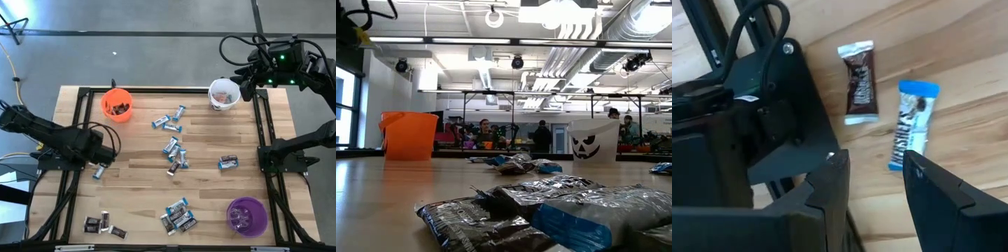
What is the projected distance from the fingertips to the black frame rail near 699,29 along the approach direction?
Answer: 0.148 m
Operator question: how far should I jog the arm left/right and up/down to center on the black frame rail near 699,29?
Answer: 0.162 m left, 0.059 m up
